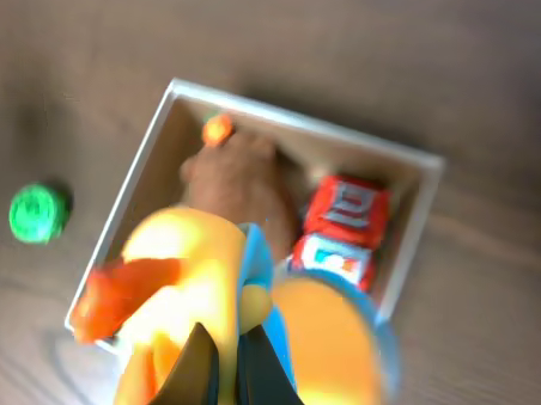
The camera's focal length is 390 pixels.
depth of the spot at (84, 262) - 357 millimeters
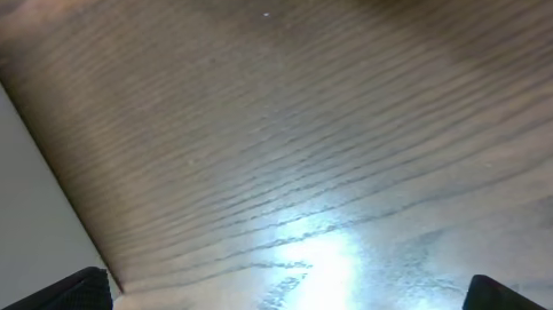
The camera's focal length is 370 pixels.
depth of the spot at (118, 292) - 240 millimeters
